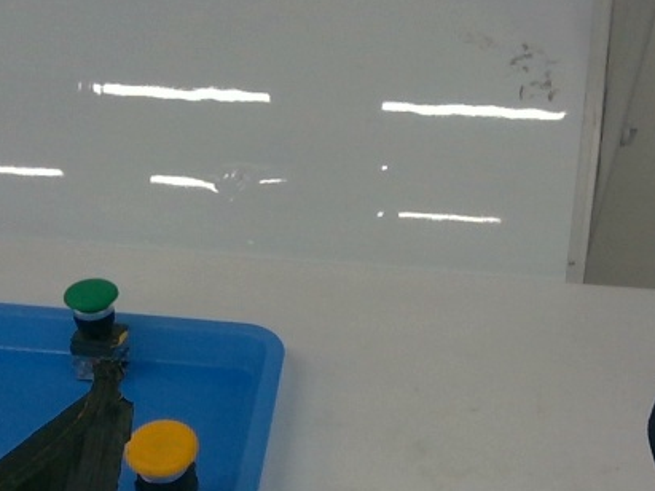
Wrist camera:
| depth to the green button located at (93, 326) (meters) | 0.458 |
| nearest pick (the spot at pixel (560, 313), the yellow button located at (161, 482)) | yellow button located at (161, 482) |
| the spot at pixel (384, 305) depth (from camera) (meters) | 0.608 |
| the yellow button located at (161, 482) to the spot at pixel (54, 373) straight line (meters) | 0.203 |
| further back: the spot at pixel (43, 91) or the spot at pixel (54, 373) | spot at pixel (43, 91) |
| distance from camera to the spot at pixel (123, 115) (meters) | 0.675 |
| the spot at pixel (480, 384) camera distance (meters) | 0.515 |
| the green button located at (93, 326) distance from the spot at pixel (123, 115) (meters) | 0.294 |
